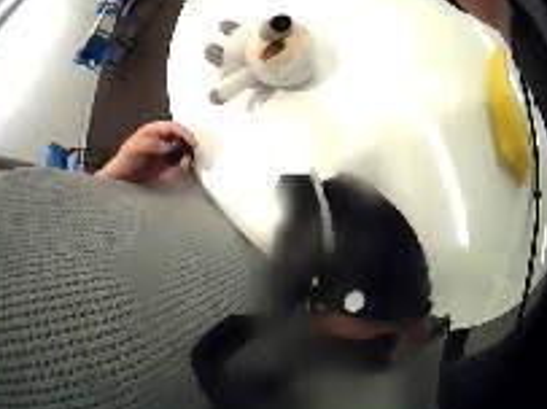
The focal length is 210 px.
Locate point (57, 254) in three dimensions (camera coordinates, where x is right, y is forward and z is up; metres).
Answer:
(-0.131, 0.089, -0.043)

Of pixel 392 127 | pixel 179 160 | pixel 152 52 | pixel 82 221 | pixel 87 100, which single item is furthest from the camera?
pixel 87 100

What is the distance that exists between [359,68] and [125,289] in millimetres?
293

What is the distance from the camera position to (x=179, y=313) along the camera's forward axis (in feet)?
0.422

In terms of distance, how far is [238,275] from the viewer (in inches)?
7.60

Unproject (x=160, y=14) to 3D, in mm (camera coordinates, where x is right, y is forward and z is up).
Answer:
(-1464, 1814, 2644)

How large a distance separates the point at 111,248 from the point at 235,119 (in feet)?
0.728

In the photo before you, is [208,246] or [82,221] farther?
[208,246]

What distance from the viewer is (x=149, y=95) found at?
5.836 ft

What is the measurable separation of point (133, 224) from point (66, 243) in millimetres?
66

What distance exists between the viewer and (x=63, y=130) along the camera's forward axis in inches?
97.73

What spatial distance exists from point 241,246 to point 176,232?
7.3cm

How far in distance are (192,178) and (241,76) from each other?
0.176 m

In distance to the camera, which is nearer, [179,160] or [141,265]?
[141,265]

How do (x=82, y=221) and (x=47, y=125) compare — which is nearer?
(x=82, y=221)

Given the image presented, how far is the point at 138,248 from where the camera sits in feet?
0.478

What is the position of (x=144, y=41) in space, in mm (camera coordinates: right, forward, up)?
(-1748, 1951, 2283)

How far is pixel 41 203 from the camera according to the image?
0.337 ft

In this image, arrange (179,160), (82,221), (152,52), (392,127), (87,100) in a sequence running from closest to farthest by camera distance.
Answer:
(82,221)
(392,127)
(179,160)
(152,52)
(87,100)

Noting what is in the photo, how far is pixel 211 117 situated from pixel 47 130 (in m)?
4.588

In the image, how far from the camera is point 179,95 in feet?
1.080

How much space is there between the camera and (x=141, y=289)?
0.121 metres

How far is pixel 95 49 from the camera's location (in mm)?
1559
